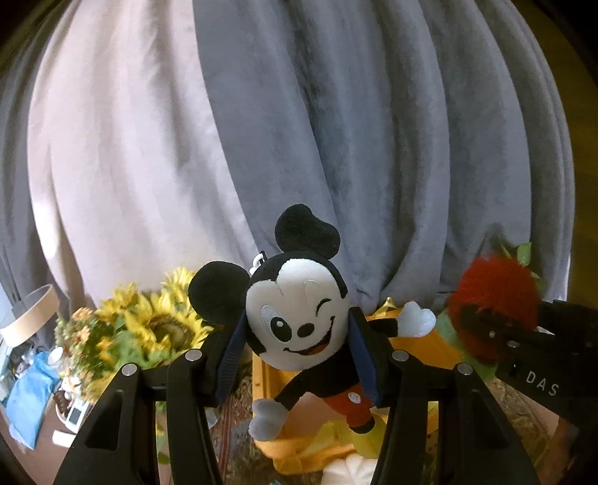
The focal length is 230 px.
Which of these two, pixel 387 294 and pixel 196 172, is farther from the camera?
pixel 387 294

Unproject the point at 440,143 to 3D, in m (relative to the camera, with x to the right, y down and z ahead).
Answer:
(0.195, -0.149, 0.240)

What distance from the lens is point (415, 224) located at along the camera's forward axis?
0.301 meters

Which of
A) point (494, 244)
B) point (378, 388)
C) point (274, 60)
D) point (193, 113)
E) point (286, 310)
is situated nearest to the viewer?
point (378, 388)

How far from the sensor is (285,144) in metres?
0.262

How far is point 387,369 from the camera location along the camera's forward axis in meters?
0.070

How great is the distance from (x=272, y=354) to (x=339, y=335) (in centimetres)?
3.4

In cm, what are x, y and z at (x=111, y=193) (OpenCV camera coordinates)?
(-30.3, -9.8, 27.4)

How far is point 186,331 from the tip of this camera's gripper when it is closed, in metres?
0.188

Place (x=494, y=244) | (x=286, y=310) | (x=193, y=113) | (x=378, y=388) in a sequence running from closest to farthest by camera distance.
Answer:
(x=378, y=388)
(x=286, y=310)
(x=193, y=113)
(x=494, y=244)

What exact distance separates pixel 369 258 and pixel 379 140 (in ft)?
0.627

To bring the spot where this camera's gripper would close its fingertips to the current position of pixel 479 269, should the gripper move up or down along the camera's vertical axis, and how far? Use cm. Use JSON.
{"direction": "up", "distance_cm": 2.3}

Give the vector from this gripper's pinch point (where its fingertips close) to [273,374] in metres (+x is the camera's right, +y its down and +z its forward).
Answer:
(-0.034, 0.144, 0.176)

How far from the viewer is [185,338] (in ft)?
0.785

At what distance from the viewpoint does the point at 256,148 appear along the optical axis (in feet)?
0.936

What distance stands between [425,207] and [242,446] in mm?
473

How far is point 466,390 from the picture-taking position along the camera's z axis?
0.165ft

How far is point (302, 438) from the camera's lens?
18.2 cm

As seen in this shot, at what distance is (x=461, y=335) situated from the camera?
0.402 ft

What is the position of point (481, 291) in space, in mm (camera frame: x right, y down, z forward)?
(122, 26, 115)

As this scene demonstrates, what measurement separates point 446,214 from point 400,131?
5.66 inches

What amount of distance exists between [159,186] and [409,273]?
40.6 cm

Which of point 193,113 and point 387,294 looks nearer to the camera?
point 193,113

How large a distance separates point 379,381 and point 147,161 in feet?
1.192

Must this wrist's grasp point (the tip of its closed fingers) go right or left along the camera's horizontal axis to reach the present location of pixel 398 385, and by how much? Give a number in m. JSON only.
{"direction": "right", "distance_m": 0.034}

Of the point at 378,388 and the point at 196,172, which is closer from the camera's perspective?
the point at 378,388

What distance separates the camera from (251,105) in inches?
10.11
